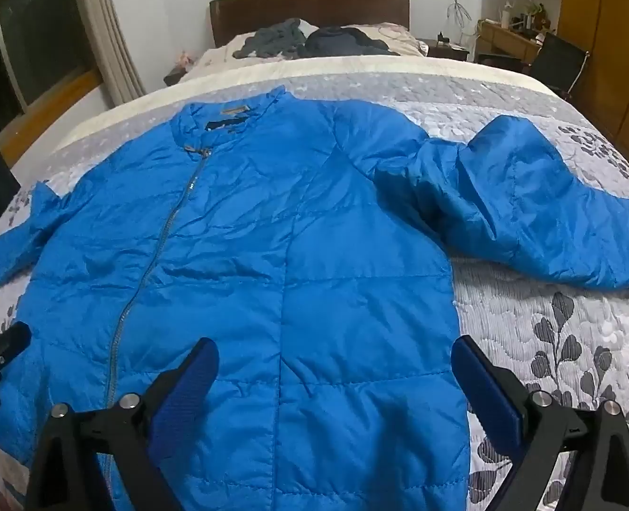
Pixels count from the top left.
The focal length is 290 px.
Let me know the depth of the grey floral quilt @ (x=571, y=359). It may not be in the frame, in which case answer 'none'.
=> The scene depth at the grey floral quilt @ (x=571, y=359) is 13.4 cm.
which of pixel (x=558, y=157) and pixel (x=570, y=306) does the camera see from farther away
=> Between pixel (x=570, y=306) and pixel (x=558, y=157), the one that lies farther from the camera is pixel (x=558, y=157).
